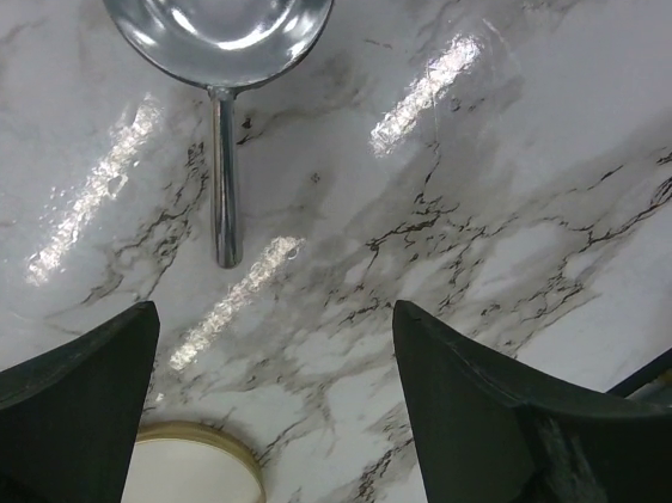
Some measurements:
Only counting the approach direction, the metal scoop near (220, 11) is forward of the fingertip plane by 5.4 centimeters.
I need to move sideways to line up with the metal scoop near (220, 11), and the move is 1.4 centimeters left.
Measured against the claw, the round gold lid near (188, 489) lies left.
